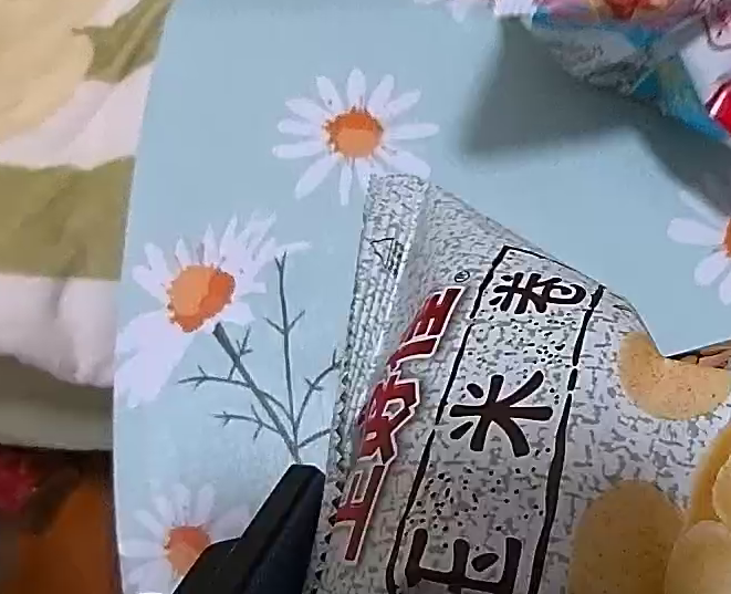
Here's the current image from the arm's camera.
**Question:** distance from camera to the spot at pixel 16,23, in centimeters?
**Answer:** 44.5 centimetres

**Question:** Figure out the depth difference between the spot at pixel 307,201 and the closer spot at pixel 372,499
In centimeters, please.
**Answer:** 12.4 centimetres

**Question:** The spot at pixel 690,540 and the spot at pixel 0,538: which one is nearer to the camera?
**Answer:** the spot at pixel 690,540

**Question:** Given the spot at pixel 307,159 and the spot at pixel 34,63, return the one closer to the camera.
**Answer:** the spot at pixel 307,159

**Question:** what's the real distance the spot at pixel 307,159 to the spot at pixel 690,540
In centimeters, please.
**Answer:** 17.7 centimetres

